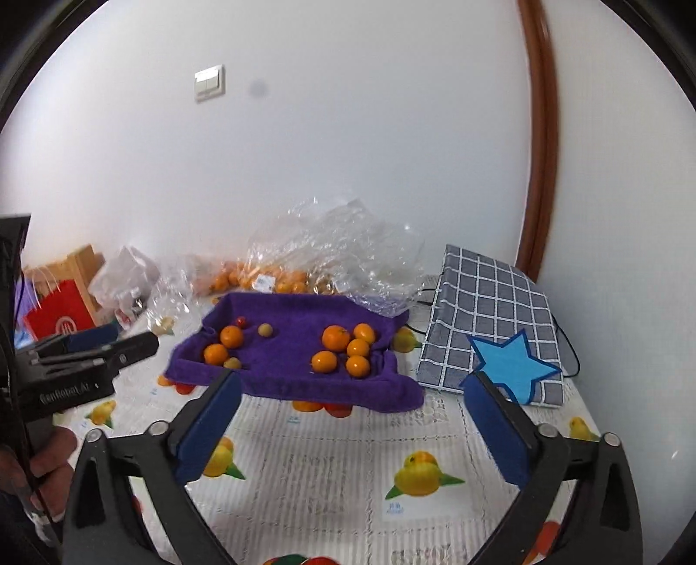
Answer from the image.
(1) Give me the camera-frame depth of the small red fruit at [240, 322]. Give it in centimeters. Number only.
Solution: 46
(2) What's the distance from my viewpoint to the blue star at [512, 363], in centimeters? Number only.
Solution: 35
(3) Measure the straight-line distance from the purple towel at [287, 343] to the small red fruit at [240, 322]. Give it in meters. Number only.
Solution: 0.11
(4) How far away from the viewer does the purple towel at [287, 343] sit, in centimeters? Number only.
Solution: 44
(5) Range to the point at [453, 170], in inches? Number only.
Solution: 21
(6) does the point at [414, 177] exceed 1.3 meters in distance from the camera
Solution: No.
